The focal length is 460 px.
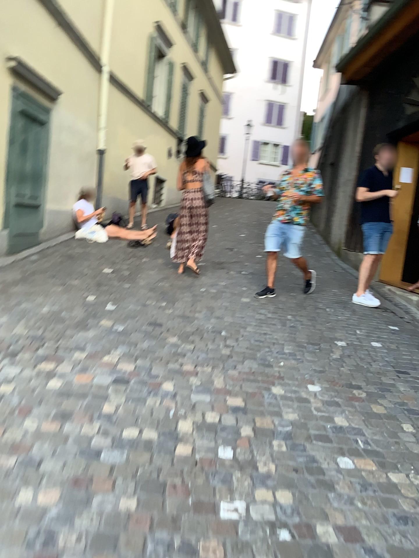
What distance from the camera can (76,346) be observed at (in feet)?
10.9

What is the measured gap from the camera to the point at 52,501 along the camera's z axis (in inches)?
71.5

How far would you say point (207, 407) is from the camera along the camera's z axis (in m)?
2.65

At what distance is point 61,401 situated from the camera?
2.55 metres

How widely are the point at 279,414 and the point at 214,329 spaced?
144cm

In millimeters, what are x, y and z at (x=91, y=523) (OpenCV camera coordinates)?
(-436, 934, 1730)

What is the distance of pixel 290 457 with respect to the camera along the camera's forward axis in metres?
2.28

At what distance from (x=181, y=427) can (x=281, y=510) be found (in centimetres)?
69

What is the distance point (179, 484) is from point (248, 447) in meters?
0.47

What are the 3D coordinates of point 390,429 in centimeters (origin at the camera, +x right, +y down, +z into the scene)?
(104, 90, 266)

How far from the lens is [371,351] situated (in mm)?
3947

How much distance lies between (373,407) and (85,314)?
2.40m

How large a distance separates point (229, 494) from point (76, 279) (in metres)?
3.29

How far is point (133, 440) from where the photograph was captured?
227 centimetres

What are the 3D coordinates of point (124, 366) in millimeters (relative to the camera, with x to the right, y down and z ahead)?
(-560, 620, 3080)

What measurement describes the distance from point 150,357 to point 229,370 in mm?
564

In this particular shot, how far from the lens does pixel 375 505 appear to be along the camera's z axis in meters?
2.01

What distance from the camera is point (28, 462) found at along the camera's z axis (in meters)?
2.01
